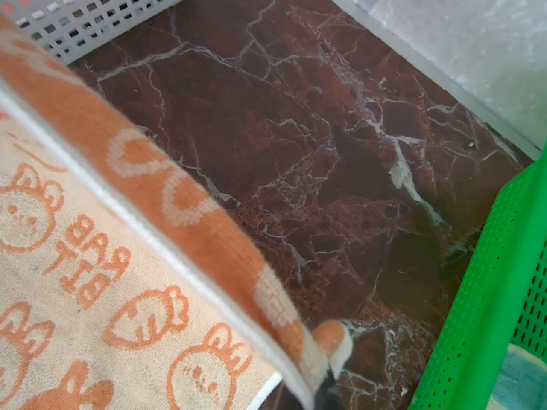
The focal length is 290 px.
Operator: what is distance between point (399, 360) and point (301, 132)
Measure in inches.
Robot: 7.7 in
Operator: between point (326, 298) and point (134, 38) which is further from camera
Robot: point (134, 38)
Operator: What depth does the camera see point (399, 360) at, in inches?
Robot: 8.5 in
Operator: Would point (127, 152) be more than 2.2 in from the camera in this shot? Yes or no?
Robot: yes
